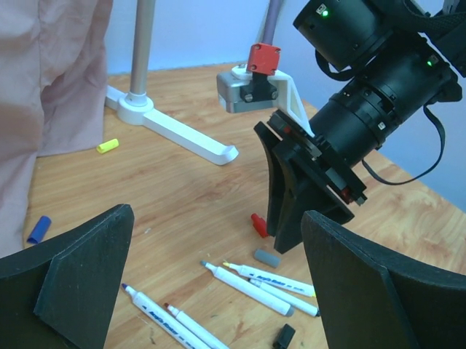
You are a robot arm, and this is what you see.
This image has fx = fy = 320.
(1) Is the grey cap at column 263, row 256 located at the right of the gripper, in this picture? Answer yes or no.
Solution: Yes.
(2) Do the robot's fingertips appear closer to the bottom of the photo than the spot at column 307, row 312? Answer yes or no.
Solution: No.
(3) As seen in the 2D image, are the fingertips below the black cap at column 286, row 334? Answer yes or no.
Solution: No.
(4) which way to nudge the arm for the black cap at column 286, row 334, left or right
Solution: Right.
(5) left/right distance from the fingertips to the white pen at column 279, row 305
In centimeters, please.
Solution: 6.5cm to the right.
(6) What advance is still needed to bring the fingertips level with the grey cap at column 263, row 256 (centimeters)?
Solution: 8.8cm.
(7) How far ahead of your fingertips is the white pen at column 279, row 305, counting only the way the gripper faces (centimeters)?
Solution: 2.8cm.
